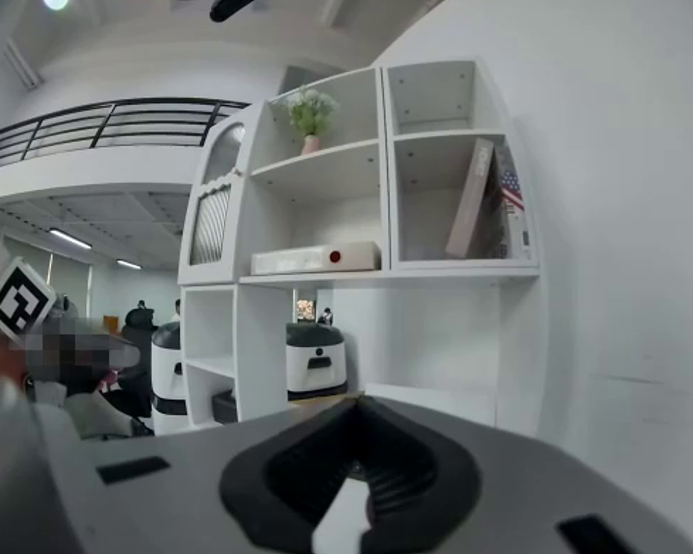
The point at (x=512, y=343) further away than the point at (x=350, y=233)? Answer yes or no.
no

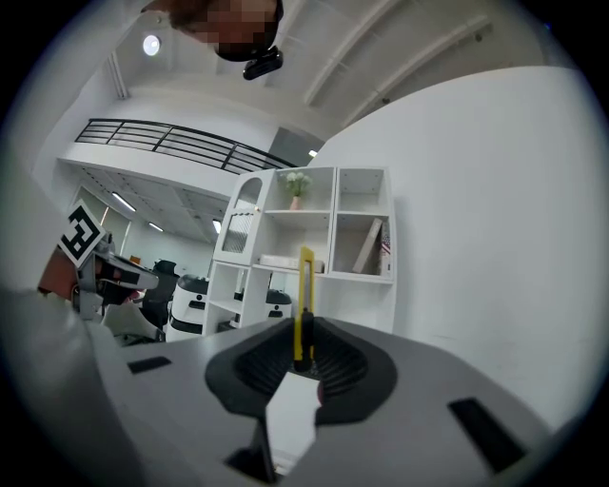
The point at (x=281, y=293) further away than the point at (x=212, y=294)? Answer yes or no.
yes

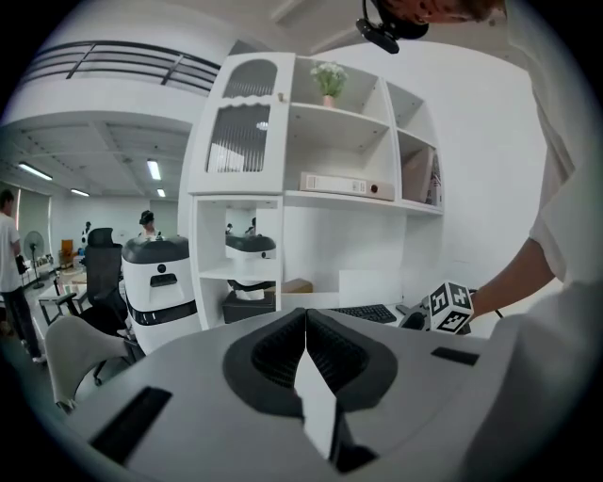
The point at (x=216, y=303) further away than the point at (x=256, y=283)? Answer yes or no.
no

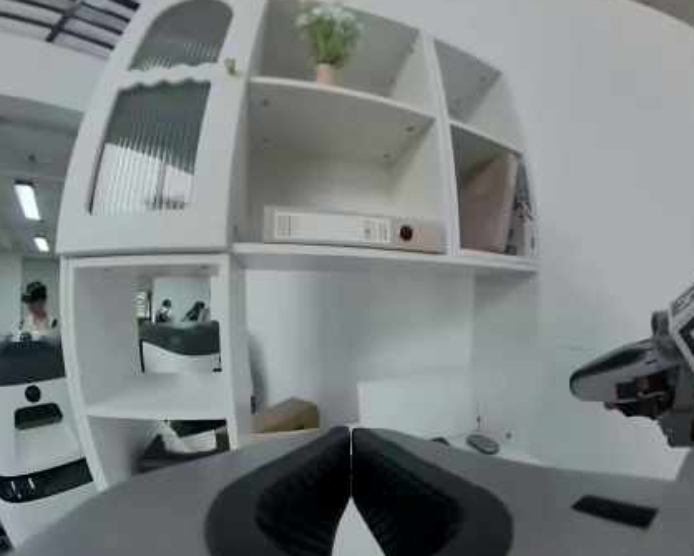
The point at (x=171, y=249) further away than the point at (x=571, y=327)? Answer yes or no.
no

